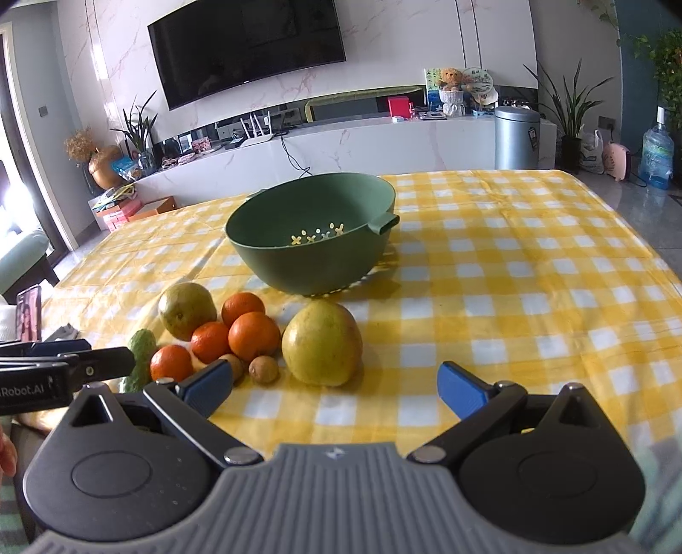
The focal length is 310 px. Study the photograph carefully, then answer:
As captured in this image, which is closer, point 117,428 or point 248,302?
point 117,428

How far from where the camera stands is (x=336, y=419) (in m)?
0.226

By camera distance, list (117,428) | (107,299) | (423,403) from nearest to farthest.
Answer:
1. (117,428)
2. (423,403)
3. (107,299)

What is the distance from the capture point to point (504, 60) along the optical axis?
4.411 ft

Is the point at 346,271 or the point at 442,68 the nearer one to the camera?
the point at 346,271

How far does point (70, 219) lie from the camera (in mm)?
2001

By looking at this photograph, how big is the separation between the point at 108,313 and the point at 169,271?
122mm

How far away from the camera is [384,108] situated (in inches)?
67.20

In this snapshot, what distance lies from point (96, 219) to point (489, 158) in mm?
2969

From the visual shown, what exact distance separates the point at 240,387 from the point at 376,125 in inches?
63.73

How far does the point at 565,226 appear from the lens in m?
0.365

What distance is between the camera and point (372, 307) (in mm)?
313

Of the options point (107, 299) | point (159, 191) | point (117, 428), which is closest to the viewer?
point (117, 428)

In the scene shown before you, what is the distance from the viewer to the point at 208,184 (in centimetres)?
185.7

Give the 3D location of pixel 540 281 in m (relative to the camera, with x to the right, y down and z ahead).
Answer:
(0.220, -0.006, 0.293)

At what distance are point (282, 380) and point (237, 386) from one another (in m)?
0.043

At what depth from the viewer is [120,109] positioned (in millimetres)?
1721

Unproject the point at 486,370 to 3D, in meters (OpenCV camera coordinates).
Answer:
(0.121, 0.067, 0.231)

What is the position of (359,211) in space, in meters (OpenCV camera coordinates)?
(0.032, -0.101, 0.417)

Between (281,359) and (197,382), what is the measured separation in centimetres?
18.5

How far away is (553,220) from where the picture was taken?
382 millimetres

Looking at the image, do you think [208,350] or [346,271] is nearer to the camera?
[208,350]

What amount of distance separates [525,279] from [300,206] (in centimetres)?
30.2
